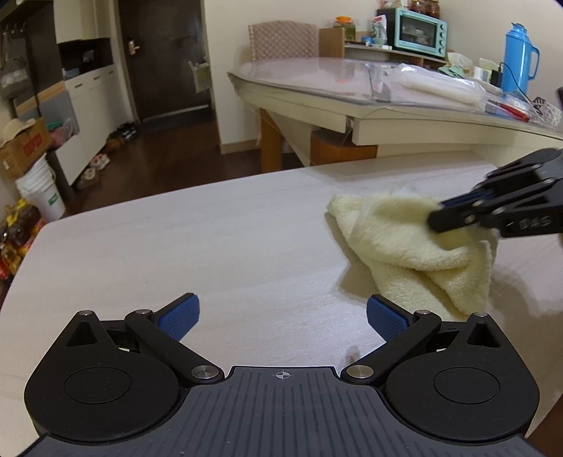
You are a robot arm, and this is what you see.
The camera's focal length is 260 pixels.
> Range to the crumpled pale yellow towel at [397, 242], in meters?
0.18
> Please estimate how far the teal oven at [418, 31] lies from the light wood table at [175, 253]. In meters, please.
1.92
> Estimate the distance between the camera and the teal oven at [418, 31]. In meters, please.
1.17
